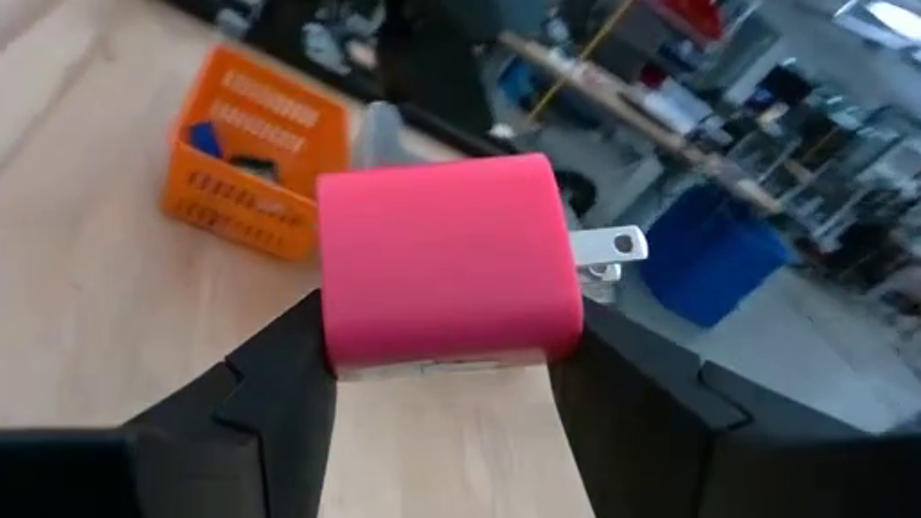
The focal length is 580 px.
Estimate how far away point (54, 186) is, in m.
0.310
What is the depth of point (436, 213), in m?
0.086
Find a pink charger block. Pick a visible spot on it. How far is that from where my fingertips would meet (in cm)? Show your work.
Where the fingertips would meet: at (442, 309), depth ≈ 10.9 cm
Pink charger block: at (450, 290), depth ≈ 8.2 cm
Ahead = object depth - fingertip depth = 8.2 - 10.9 = -2.7 cm
Right of the fingertips ≈ -0.1 cm
Down from the fingertips ≈ -0.7 cm
Straight-line distance = sqrt(ahead^2 + right^2 + down^2) = sqrt((-2.7)^2 + (-0.1)^2 + (-0.7)^2) = 2.8 cm
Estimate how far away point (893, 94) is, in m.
3.897
